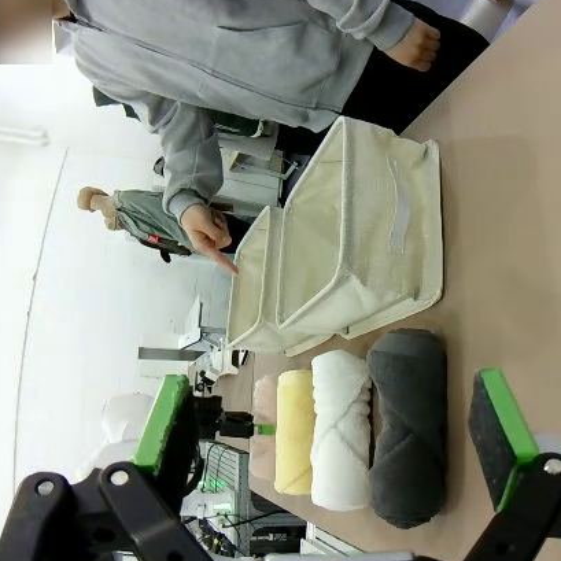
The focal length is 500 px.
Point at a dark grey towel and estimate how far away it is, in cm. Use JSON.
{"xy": [406, 361], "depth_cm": 50.7}
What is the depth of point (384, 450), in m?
0.488
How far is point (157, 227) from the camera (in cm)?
257.4
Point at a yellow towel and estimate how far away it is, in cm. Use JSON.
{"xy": [294, 434], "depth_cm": 78.6}
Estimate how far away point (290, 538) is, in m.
1.855
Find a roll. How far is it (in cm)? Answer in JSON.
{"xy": [343, 430], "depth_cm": 61.7}
